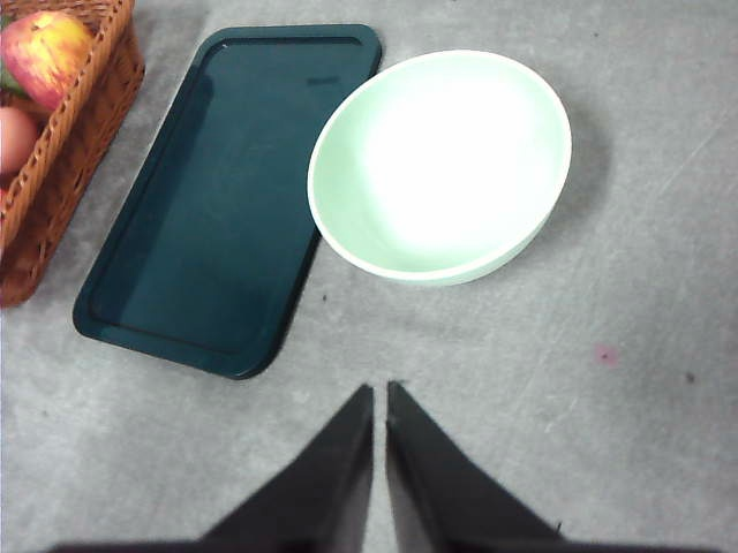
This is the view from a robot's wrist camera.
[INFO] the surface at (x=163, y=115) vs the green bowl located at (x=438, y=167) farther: The surface at (x=163, y=115).
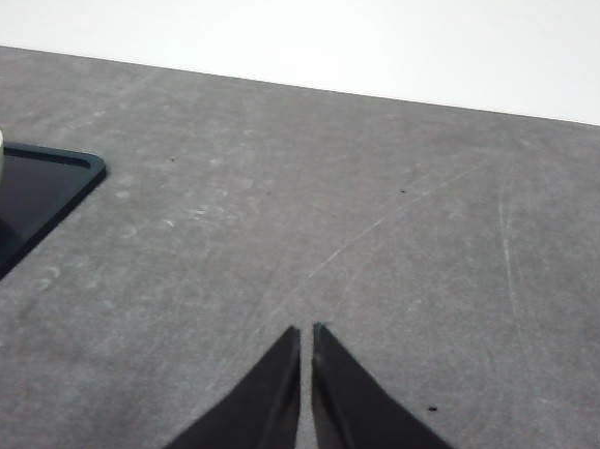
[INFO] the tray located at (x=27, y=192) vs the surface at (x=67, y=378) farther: The tray located at (x=27, y=192).
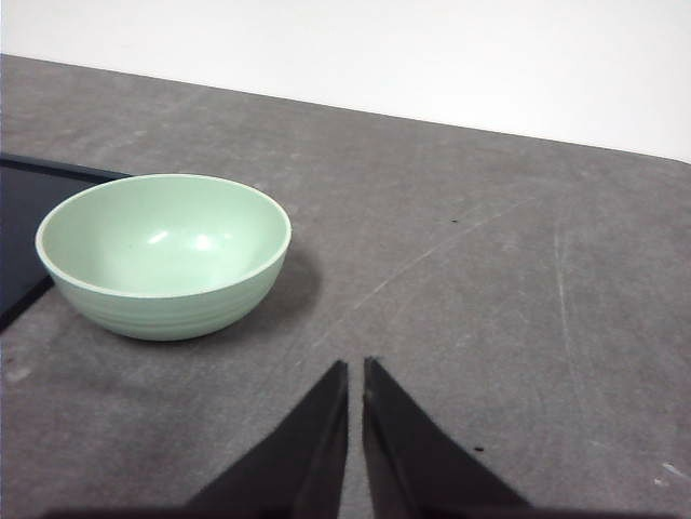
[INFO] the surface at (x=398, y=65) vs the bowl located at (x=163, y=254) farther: The surface at (x=398, y=65).
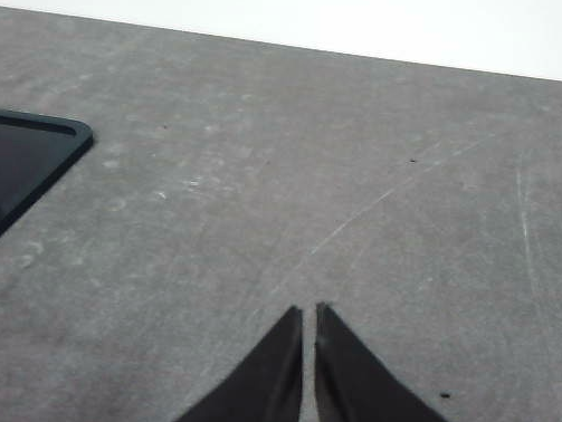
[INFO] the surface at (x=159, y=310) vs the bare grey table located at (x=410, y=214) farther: The bare grey table located at (x=410, y=214).
